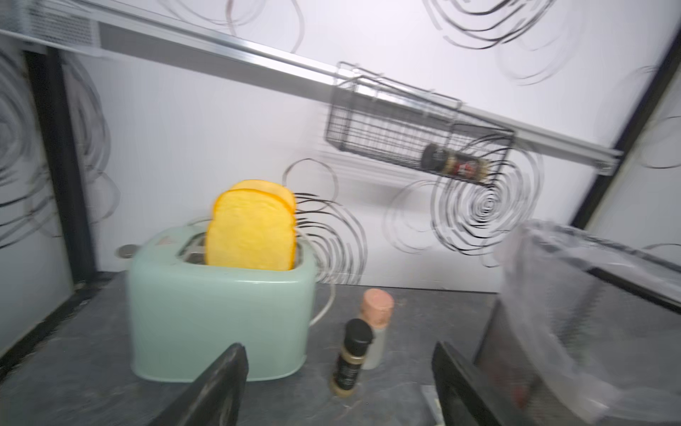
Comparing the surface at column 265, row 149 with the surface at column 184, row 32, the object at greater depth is the surface at column 265, row 149.
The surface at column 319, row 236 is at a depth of 582 mm.
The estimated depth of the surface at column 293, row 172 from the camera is 516 mm.
